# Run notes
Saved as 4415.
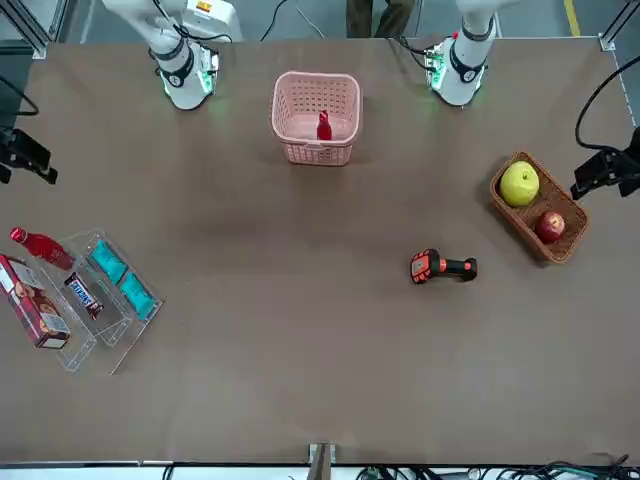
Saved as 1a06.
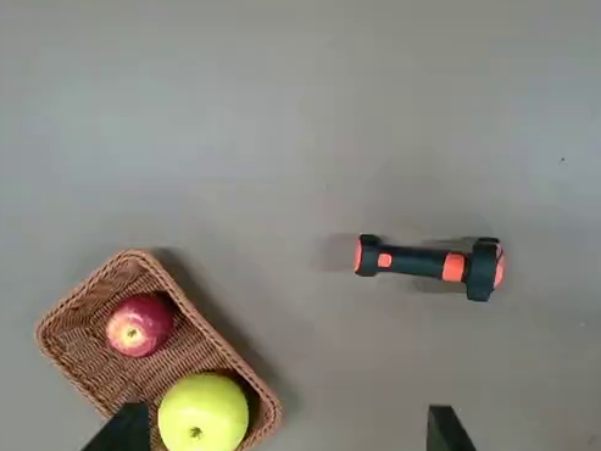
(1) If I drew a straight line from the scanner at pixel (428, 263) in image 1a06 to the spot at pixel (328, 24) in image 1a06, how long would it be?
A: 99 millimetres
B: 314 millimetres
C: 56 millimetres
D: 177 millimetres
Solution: B
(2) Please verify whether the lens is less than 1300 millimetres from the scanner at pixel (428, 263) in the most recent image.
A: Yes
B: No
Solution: A
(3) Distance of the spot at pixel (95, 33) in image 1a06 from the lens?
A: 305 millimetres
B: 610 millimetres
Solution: B
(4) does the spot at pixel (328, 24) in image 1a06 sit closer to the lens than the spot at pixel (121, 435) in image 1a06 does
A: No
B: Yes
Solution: A
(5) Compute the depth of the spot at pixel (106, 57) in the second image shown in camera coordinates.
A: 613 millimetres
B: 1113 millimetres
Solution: A
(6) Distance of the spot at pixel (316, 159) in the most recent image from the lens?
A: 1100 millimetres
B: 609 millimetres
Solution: B
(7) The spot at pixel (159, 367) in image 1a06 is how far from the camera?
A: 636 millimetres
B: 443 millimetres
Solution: A
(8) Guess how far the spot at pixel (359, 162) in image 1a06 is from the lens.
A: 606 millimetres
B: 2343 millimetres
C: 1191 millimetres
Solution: A
